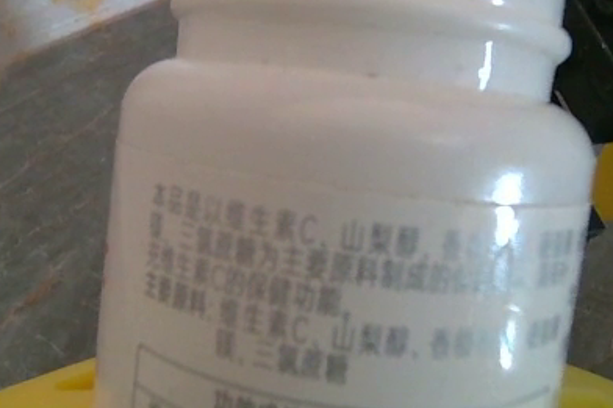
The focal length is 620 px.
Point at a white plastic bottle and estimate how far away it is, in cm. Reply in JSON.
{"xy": [352, 204], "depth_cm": 4.9}
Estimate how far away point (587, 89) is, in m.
0.157
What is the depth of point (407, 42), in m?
0.051
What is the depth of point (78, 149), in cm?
44.1
